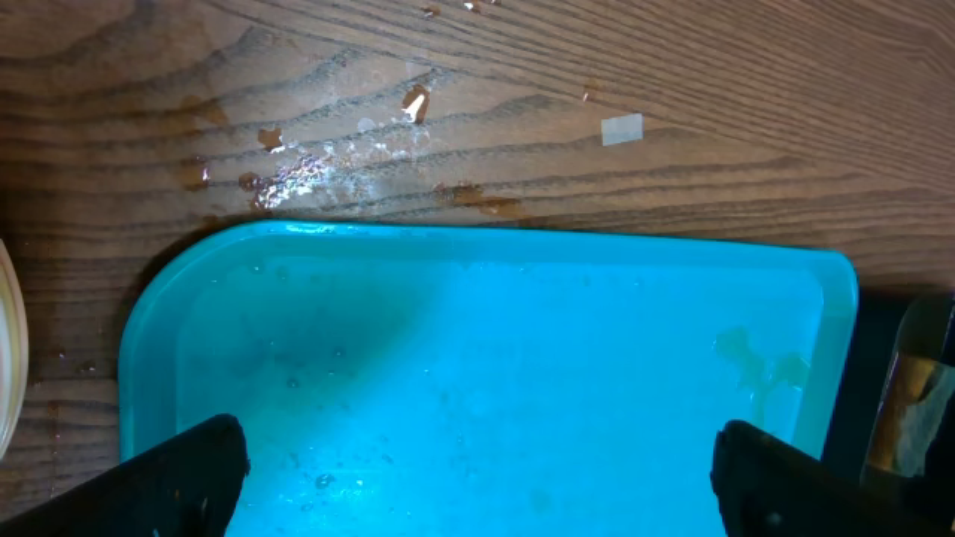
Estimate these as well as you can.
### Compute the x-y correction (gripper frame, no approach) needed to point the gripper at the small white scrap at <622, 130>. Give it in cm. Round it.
7 to the right; 3 up

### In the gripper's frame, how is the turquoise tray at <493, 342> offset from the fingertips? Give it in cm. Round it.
1 to the right; 6 down; 11 forward

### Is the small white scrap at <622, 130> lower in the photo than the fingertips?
No.

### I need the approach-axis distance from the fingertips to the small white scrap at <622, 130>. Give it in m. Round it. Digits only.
0.17

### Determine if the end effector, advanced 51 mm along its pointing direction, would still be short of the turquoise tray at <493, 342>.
Yes.

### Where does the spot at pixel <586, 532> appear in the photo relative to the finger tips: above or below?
Below.

